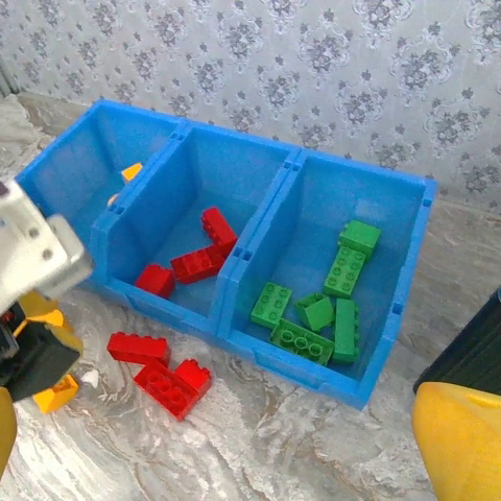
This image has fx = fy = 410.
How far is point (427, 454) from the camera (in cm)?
8.9
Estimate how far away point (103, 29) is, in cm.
64.7
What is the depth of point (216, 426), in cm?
41.1
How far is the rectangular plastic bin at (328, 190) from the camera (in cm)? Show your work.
Physical span ≈ 24.6 cm
Edges: (284, 376), (367, 165)
Span in pixels = sqrt((367 - 284)^2 + (376 - 165)^2) = 227 px
Depth = focal length * physical span / span in pixels = 410 * 24.6 / 227 = 44.4 cm
